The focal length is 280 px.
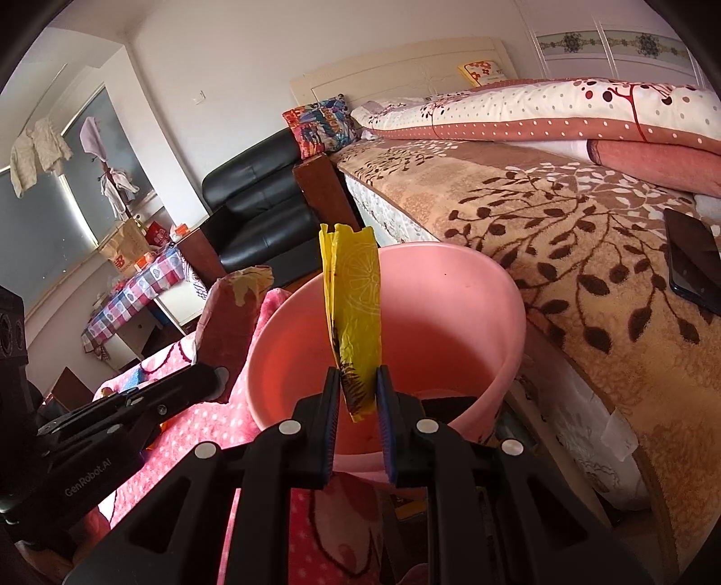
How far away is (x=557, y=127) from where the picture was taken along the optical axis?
0.916 ft

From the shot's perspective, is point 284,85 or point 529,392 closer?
point 529,392

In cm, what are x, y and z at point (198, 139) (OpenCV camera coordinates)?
(-112.9, -117.1, 146.3)

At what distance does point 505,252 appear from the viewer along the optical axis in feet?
0.82

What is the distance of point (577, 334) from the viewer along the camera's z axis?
158 millimetres

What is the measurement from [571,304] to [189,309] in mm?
1789

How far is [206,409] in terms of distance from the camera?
253mm

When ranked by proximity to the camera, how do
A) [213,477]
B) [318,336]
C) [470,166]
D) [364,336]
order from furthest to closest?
[470,166] > [318,336] > [364,336] > [213,477]

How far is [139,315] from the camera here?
5.540 feet

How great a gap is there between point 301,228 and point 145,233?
1.40m

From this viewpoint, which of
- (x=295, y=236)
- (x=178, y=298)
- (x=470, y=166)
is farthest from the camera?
(x=178, y=298)

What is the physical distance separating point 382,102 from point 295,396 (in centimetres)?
155.0

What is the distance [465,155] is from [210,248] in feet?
4.05

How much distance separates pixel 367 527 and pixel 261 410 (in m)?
0.19

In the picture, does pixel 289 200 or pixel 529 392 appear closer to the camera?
pixel 529 392

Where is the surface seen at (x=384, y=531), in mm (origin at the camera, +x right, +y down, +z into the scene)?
(32, 283, 261)

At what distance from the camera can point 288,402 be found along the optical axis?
0.759 ft

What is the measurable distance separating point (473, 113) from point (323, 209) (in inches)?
36.03

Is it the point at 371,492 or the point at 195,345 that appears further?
the point at 371,492

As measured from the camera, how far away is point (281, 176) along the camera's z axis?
1.52 meters

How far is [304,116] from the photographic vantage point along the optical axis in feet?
4.47

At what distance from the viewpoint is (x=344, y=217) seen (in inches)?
51.84

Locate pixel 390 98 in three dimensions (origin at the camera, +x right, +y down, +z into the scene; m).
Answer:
(0.176, -1.159, 1.235)
